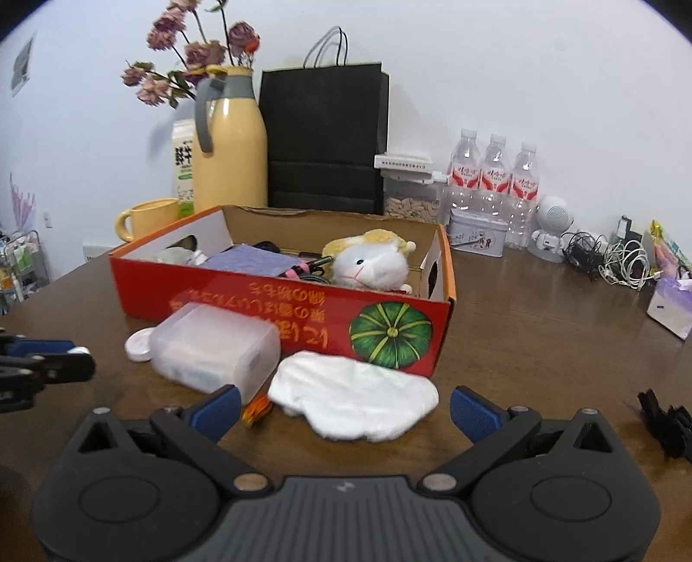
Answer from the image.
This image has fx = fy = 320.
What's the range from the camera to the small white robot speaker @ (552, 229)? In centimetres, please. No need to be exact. Approx. 54 cm.
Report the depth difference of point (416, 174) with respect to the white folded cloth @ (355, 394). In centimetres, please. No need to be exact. Approx. 28 cm.
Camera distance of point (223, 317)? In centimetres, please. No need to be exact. Approx. 23 cm.
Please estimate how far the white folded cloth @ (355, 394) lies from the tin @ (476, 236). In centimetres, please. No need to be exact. Approx. 42 cm.
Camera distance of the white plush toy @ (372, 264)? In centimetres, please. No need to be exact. Approx. 28 cm.
